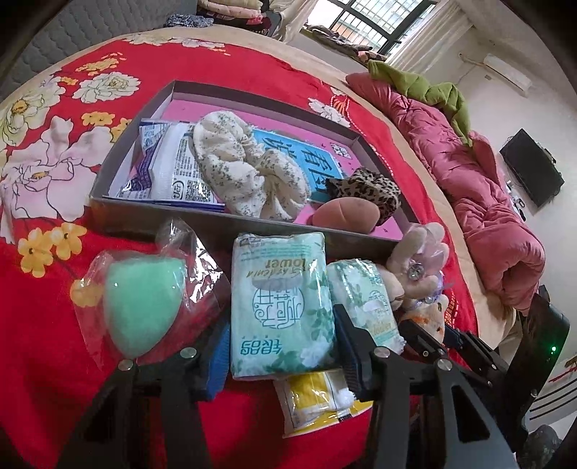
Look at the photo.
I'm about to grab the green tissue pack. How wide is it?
4.9 centimetres
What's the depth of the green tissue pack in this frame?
10.0 centimetres
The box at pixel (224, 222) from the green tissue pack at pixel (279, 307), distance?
5.4 centimetres
